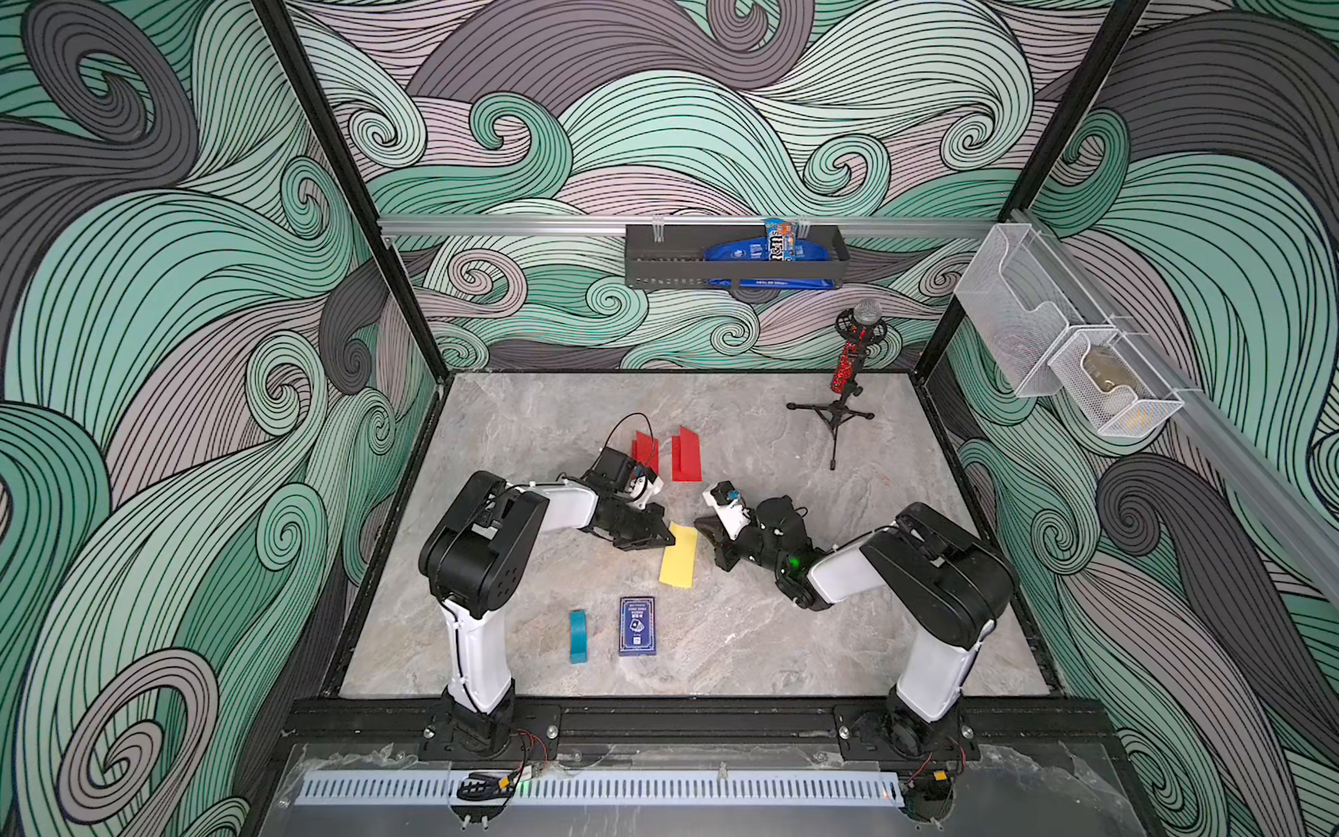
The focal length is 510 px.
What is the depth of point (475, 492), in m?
0.552
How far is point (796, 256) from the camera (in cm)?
91.7
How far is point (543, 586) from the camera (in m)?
0.898
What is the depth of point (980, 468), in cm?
106.6
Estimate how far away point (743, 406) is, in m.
1.172
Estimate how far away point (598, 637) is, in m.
0.838
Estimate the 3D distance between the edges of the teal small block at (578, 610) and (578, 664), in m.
0.082
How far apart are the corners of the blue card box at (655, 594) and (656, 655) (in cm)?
9.3
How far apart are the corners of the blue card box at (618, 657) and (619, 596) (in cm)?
9.3
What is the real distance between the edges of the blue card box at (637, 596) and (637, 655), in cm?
9.1
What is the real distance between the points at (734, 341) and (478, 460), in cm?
64.2
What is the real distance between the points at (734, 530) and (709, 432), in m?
0.321
